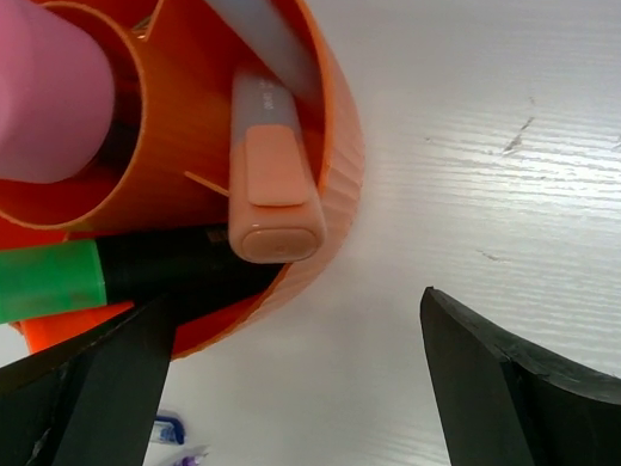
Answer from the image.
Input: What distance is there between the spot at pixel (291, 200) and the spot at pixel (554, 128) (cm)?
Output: 14.9 cm
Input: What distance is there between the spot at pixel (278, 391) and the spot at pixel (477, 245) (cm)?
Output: 11.9 cm
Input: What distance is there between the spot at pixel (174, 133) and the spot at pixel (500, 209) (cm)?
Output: 14.7 cm
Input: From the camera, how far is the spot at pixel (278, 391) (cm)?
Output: 23.5 cm
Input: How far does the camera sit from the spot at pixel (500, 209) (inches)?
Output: 8.3 in
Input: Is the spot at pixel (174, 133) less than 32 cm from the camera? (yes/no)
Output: yes
